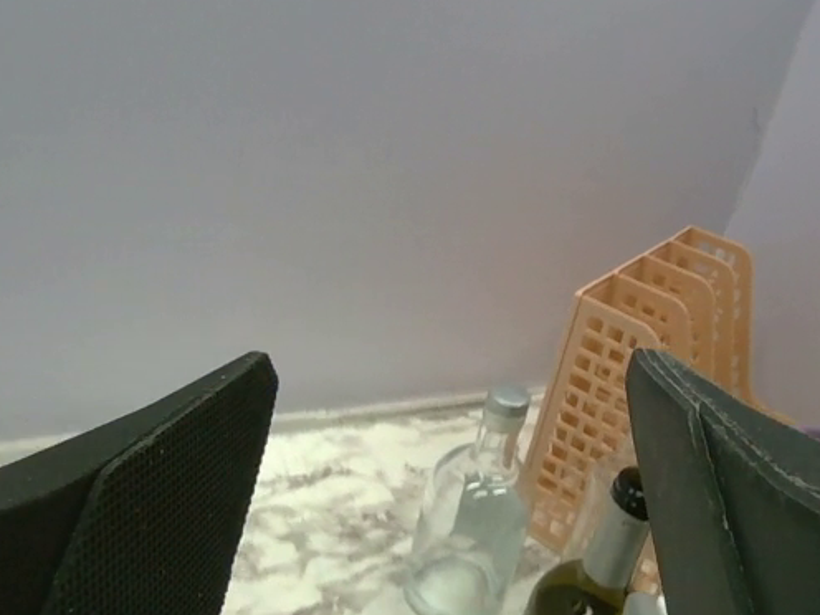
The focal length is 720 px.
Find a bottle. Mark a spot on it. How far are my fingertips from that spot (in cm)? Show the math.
Where the fingertips would meet: pixel (448, 365), depth ~ 14.9 cm
Bottle: pixel (475, 513), depth ~ 56.7 cm
Forward = object depth - fingertip depth = 56.7 - 14.9 = 41.8 cm
Right of the fingertips ~ 0.0 cm
Down from the fingertips ~ 17.0 cm
Total distance = sqrt(forward**2 + right**2 + down**2) = sqrt(41.8**2 + 0.0**2 + 17.0**2) = 45.1 cm
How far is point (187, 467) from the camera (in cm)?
10.4
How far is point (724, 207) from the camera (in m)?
1.013
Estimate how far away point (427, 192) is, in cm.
78.3
